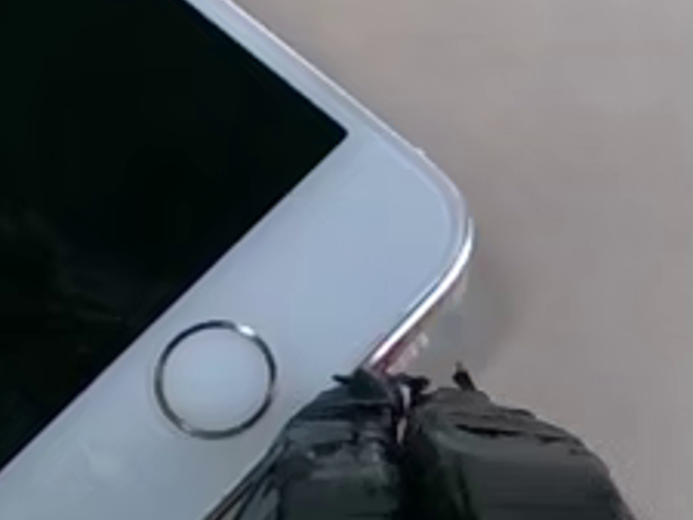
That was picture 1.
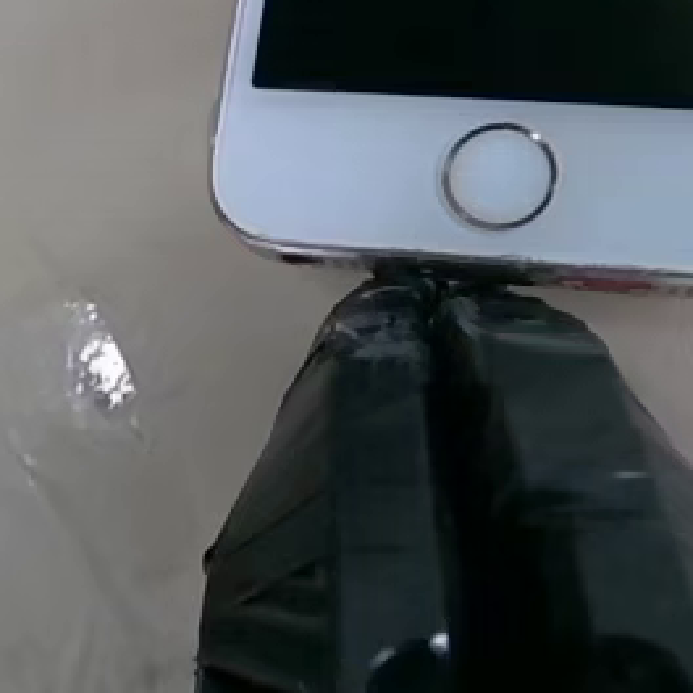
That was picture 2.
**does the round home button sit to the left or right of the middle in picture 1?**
left

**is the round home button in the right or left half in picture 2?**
right

